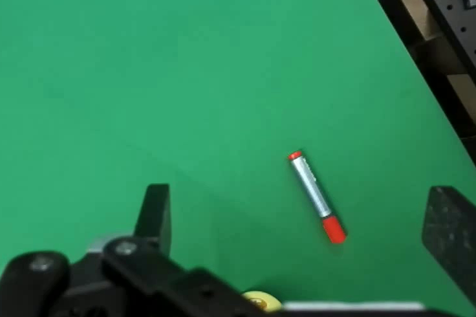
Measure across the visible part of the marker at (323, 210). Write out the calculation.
Actual size ≈ 12.9 cm
Opposite edges: (294, 152), (340, 242)
Size in the image = √((340 − 294)² + (242 − 152)²) = 101 px
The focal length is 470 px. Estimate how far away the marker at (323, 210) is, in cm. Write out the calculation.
Depth = focal length × actual size / size in the image = 470 × 12.9 / 101 = 60.0 cm
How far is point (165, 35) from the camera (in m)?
0.637
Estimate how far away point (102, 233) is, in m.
0.695
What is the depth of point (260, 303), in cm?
60.5
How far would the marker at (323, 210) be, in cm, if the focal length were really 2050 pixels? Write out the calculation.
Depth = focal length × actual size / size in the image = 2050 × 12.9 / 101 = 261.8 cm
